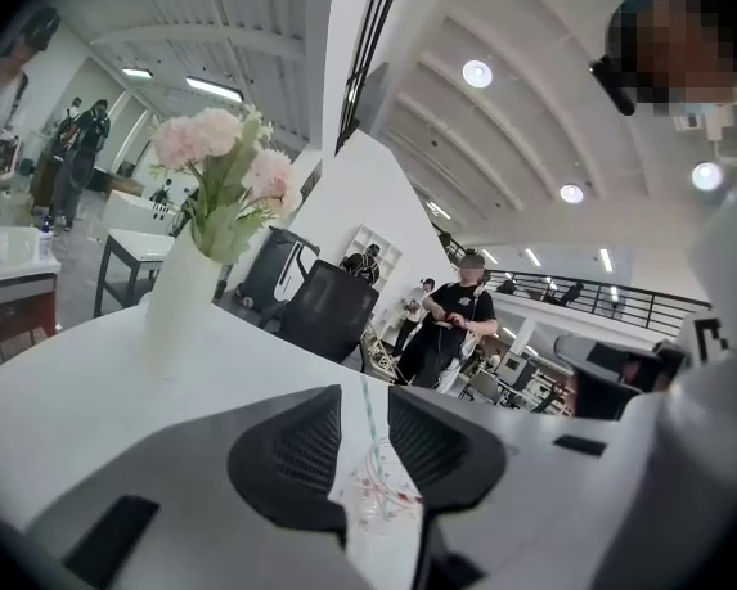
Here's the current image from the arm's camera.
Looking at this photo, what's the depth of the point at [344, 133]? Roughly is fine. 3.3 m
What's the camera depth reading for the point at [394, 151]? Roughly is fine. 6.6 m
Is the point at [507, 378] out past 1.6 m from the camera? yes
